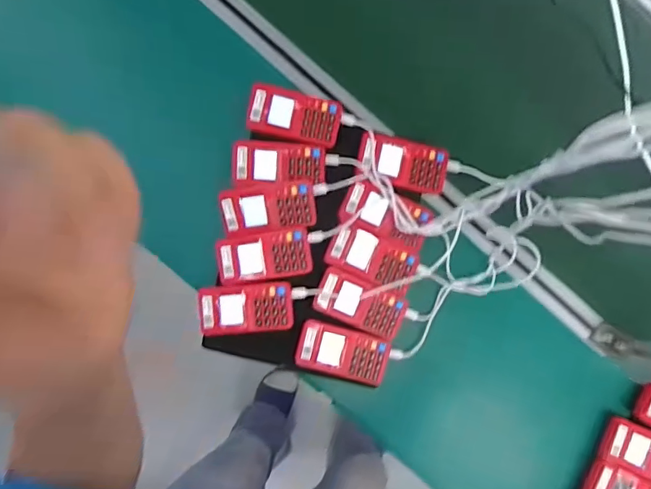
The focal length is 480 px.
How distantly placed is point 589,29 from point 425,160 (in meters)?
0.27

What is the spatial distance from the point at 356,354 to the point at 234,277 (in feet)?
0.63

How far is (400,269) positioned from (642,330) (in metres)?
0.41

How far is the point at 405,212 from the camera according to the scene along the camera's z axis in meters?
0.64

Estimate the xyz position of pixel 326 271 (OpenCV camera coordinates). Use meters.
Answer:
(0.001, 0.037, 0.642)

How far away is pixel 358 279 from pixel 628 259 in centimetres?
44.7

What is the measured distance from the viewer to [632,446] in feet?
2.14

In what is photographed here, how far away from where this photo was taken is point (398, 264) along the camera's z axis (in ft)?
2.15

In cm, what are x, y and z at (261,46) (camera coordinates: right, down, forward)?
(-8.4, -25.9, 65.8)

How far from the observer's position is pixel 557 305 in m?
0.70

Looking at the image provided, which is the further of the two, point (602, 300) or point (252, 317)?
point (602, 300)

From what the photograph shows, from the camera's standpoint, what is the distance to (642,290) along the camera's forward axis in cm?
74.2

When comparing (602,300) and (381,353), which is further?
(602,300)

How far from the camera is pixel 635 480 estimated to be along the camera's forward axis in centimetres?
64.5

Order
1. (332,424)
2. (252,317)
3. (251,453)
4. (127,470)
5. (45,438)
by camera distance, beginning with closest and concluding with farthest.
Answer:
(45,438) → (127,470) → (252,317) → (251,453) → (332,424)

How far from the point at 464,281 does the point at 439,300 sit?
4.6cm

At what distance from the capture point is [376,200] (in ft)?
2.16

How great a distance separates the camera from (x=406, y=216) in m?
0.64

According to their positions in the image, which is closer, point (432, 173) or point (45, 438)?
point (45, 438)

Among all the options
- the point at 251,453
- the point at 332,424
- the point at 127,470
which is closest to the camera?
the point at 127,470

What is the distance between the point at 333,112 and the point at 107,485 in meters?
0.51

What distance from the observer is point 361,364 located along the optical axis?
0.64 m

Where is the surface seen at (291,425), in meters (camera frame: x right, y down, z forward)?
(-0.093, 0.498, 1.302)
